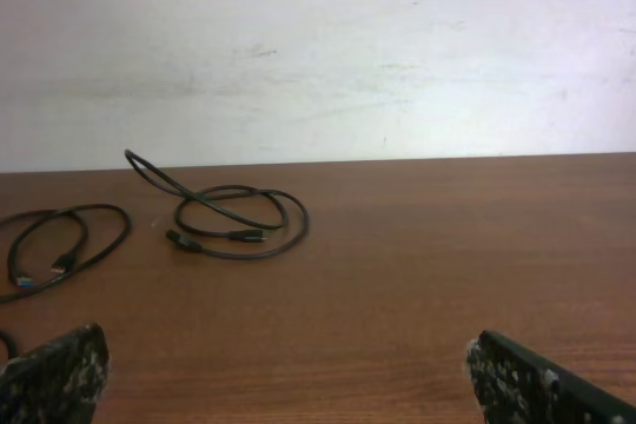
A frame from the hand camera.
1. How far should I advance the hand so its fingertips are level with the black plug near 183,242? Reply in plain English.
Still 301 mm.
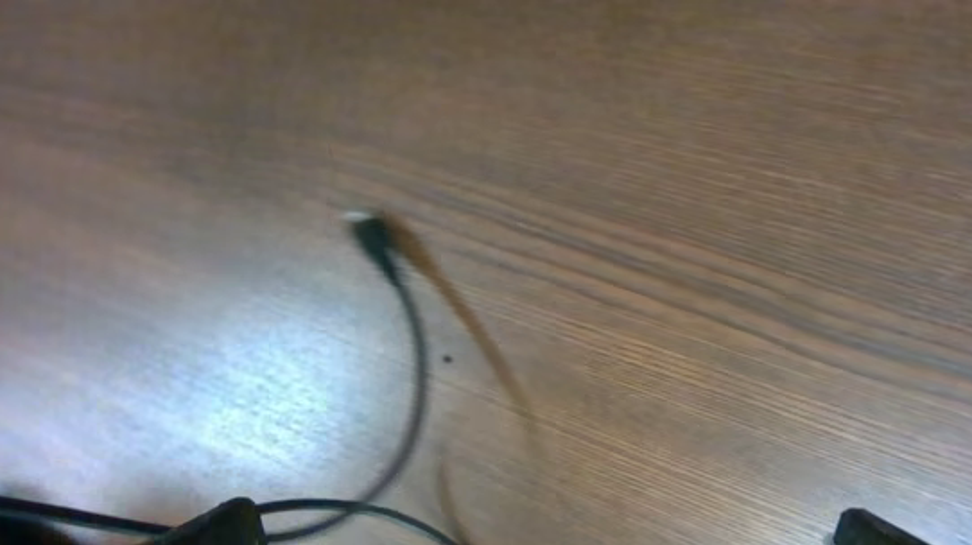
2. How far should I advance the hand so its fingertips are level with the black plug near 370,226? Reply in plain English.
Still 235 mm.
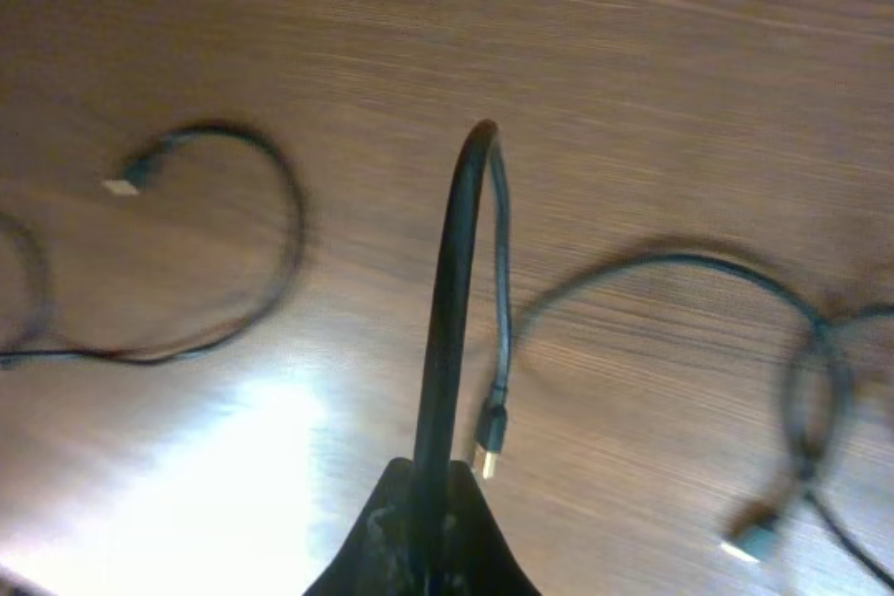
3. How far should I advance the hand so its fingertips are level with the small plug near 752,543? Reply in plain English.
Still 134 mm.
